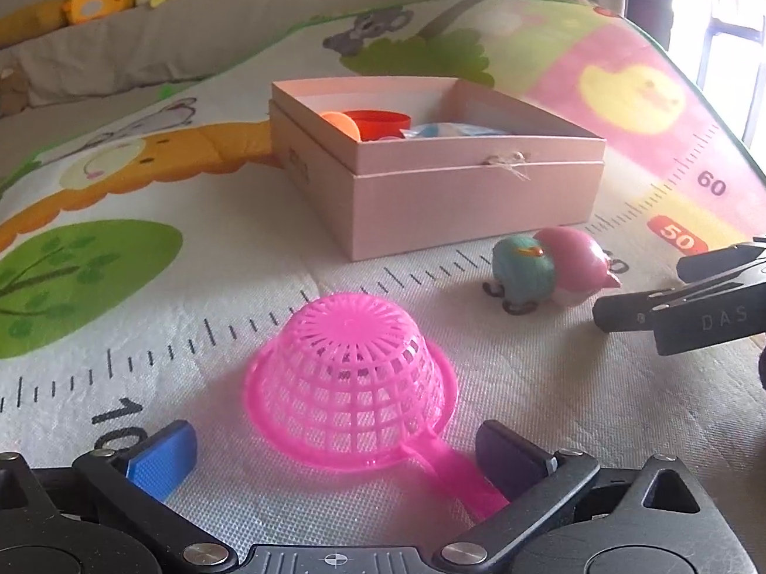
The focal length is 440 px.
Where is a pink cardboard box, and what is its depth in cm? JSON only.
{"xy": [383, 197], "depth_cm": 22.0}
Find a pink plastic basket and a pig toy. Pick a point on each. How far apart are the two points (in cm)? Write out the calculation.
Pink plastic basket: at (350, 389), depth ≈ 13.7 cm
Pig toy: at (562, 265), depth ≈ 20.2 cm
Difference across the image ≈ 12.2 cm
Depth difference = 20.2 - 13.7 = 6.5 cm
Total distance = √(difference across the image² + depth difference²) = √(12.2² + 6.5²) = 13.8 cm
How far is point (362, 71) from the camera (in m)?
0.583
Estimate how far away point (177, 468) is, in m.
0.120
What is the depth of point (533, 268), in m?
0.201
